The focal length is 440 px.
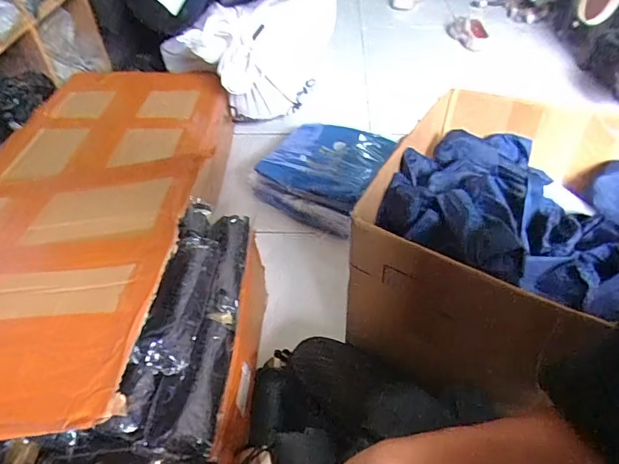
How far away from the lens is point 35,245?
53.5 cm

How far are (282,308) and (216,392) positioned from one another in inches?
14.10

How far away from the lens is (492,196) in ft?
1.776

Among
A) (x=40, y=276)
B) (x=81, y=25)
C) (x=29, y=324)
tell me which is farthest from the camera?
(x=81, y=25)

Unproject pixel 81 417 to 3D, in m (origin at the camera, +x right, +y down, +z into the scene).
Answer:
(-0.182, 0.147, 0.349)

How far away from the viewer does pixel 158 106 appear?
102.1 centimetres

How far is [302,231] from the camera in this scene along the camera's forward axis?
0.963m

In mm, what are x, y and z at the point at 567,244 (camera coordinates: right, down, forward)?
(355, 17, 604)

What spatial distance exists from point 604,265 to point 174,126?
0.800 metres

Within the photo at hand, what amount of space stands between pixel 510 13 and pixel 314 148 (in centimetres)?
134.5

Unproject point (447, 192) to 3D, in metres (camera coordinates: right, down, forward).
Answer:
(0.183, -0.052, 0.581)

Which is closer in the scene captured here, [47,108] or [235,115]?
[47,108]

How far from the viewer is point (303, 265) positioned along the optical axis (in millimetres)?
919

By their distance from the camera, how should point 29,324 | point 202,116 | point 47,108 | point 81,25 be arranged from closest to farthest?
1. point 29,324
2. point 47,108
3. point 202,116
4. point 81,25

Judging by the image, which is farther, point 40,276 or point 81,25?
point 81,25

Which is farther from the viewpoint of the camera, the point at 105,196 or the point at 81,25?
the point at 81,25

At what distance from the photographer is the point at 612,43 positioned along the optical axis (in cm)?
138.6

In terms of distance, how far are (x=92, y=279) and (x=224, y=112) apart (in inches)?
28.79

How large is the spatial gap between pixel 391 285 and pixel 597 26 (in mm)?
1318

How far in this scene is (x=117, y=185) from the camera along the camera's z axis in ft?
1.937

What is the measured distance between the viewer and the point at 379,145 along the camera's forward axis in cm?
102.2

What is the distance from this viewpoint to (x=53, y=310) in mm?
454

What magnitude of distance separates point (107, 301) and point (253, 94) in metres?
0.754
